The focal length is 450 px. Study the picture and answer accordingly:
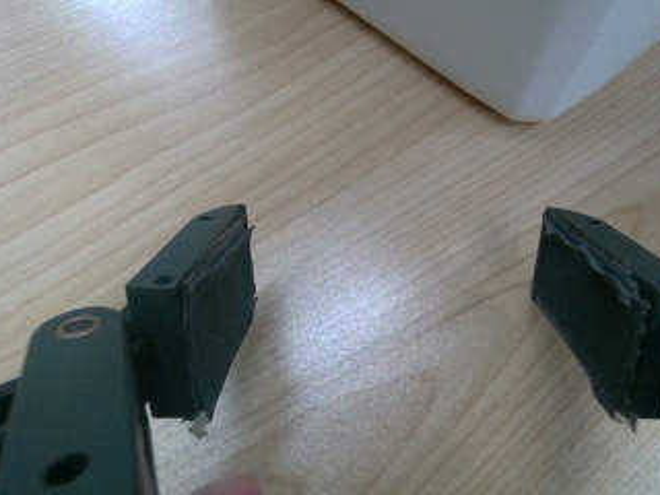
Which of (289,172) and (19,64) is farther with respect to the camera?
(19,64)

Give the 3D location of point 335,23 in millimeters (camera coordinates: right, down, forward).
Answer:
(2, -85, 170)

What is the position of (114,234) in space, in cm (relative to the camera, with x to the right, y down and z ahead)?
(-6.2, -0.4, 13.4)

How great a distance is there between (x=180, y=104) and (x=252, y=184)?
4.3 cm

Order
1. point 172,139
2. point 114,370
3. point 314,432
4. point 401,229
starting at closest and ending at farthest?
1. point 114,370
2. point 314,432
3. point 401,229
4. point 172,139

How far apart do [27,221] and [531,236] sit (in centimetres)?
14.6

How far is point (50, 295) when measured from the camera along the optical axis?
126 mm

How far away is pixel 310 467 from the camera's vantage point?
0.336 ft

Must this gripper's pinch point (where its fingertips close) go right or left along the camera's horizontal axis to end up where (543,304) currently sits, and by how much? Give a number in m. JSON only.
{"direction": "right", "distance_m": 0.036}

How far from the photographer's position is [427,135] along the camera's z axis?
0.470 ft

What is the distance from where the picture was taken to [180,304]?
7.2 cm

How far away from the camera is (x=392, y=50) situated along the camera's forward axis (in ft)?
0.532

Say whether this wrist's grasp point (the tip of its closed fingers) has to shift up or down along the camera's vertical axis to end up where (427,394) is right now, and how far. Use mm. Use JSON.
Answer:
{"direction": "down", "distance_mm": 34}

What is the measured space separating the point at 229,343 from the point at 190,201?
6.2cm

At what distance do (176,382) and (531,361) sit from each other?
0.083 m

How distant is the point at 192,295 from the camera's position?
74 millimetres

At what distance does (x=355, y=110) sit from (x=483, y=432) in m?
0.105

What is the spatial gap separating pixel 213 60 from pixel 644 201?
0.151 meters

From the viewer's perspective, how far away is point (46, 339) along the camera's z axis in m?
0.070

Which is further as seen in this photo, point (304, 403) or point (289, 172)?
point (289, 172)

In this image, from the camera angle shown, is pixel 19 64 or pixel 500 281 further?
pixel 19 64

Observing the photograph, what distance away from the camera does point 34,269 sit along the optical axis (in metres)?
0.130

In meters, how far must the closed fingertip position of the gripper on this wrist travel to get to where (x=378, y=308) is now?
0.017

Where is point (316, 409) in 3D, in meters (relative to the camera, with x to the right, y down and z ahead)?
(-0.003, 0.039, 0.108)

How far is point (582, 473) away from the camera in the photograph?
0.318 ft

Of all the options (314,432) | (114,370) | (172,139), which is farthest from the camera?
(172,139)

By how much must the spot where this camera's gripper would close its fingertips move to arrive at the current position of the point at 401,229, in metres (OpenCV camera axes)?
(0.002, -0.007, 0.018)
